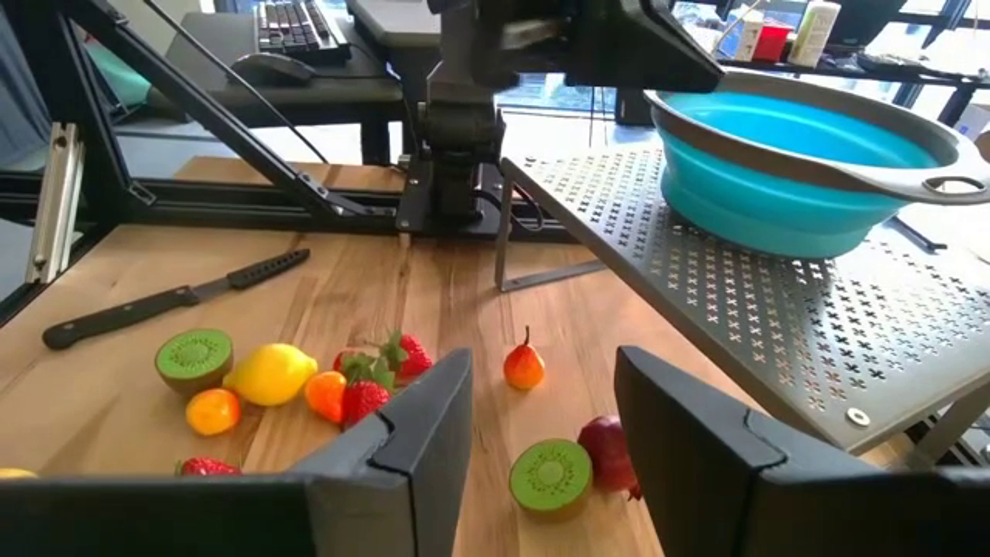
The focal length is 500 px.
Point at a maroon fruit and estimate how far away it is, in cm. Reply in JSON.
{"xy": [610, 454], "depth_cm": 31.1}
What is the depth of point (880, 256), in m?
0.343
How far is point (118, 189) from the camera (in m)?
0.504
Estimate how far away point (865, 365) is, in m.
0.247
